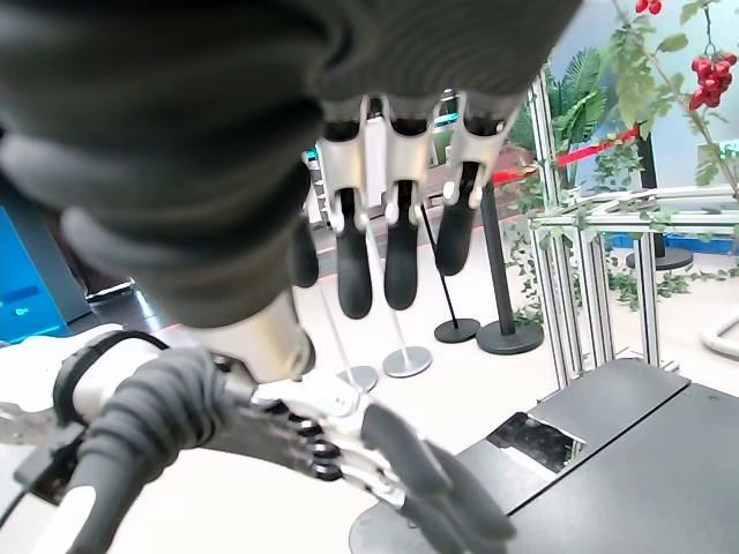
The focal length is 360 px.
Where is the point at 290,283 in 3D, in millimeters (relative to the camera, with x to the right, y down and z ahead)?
(-18, -3, 110)

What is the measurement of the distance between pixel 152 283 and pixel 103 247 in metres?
0.01

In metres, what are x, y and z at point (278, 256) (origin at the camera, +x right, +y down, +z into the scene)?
(-0.017, -0.009, 0.084)

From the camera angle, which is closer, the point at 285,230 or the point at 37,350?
the point at 285,230

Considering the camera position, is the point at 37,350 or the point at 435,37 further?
the point at 37,350

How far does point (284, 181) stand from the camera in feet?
0.22

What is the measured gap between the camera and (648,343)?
131.7 cm

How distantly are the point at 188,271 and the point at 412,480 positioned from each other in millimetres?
164

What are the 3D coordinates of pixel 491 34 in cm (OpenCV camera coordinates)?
(2.4, -4.4, 6.2)

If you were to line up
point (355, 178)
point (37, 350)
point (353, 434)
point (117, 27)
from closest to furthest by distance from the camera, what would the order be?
1. point (117, 27)
2. point (355, 178)
3. point (353, 434)
4. point (37, 350)

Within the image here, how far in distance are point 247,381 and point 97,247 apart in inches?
3.41

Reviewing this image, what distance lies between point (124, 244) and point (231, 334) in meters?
0.05

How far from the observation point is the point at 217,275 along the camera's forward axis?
73 mm

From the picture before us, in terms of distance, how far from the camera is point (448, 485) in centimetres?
19.1

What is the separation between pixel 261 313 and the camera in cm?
10.8

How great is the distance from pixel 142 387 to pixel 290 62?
251 millimetres

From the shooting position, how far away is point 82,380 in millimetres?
281

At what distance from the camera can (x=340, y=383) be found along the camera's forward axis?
0.710 ft

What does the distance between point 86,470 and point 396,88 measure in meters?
0.25

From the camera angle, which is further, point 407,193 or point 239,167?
point 407,193

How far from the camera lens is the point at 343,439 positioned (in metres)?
0.22

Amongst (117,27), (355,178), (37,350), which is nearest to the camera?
(117,27)

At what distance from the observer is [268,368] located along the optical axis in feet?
0.43
